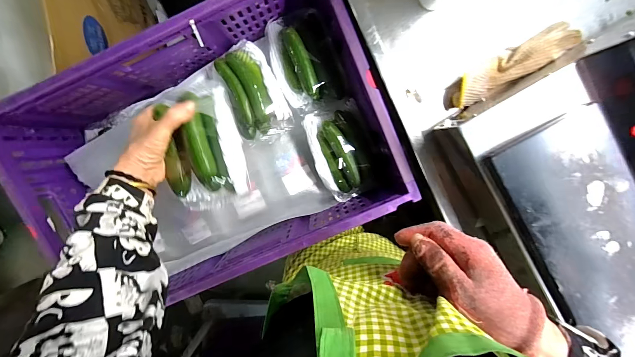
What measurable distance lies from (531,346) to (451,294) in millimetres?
65

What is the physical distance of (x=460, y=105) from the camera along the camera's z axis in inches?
16.56

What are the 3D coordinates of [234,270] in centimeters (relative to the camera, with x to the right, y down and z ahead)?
(-13.5, 15.0, 48.3)

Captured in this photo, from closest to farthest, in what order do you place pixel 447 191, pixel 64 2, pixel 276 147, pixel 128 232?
pixel 128 232 < pixel 447 191 < pixel 276 147 < pixel 64 2

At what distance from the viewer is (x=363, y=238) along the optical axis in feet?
1.863

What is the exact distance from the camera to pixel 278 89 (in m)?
0.548

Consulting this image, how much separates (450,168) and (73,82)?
591 mm

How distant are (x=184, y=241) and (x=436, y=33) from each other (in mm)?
596

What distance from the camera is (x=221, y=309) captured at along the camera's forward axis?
3.877 feet

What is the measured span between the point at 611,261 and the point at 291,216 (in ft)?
1.579

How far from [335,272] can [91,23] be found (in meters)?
0.882

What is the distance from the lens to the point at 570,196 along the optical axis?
1.119 feet

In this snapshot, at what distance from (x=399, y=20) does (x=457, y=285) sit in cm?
36.2

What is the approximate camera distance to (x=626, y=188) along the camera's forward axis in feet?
1.076

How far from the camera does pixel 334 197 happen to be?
1.884 ft

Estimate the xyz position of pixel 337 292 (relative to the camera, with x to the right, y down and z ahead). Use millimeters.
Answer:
(18, 101, 264)

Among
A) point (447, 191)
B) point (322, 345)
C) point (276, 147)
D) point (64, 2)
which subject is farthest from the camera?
point (64, 2)

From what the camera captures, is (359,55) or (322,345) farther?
(359,55)

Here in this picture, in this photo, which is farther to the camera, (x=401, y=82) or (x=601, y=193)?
(x=401, y=82)

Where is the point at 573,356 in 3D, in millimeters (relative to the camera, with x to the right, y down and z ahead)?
(199, 139, 231)

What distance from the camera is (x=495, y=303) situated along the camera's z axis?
239 mm

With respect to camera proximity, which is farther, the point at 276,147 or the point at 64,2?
the point at 64,2

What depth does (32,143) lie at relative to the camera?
52.7cm
